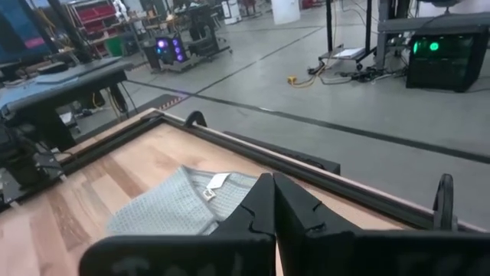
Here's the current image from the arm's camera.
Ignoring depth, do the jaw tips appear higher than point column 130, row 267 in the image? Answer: Yes
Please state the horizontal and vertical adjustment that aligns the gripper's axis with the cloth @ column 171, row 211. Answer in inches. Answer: Left by 5.6 inches / down by 8.4 inches
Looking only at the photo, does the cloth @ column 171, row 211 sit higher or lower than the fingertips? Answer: Lower
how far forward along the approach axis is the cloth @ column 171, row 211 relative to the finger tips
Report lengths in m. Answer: 0.267 metres
